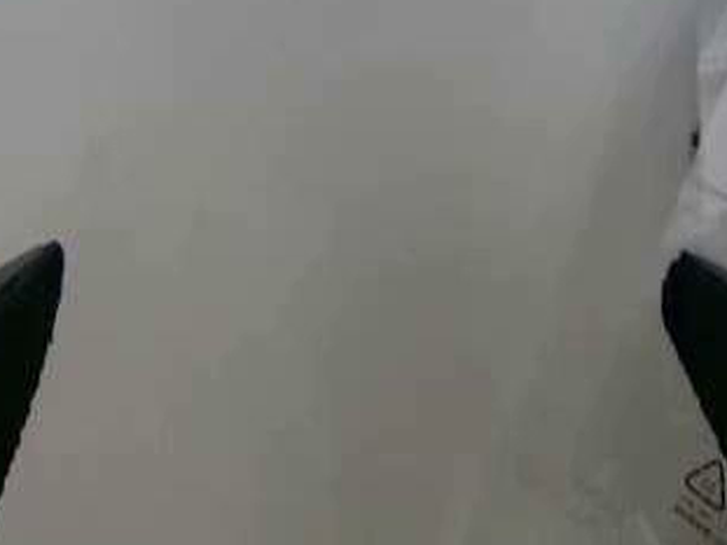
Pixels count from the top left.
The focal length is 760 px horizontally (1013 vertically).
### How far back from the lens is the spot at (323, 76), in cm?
41.6

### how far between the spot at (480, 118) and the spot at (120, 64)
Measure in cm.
20.0

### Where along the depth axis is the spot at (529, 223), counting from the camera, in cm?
44.1

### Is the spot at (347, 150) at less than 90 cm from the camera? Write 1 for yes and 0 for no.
1

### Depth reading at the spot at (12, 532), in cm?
46.7

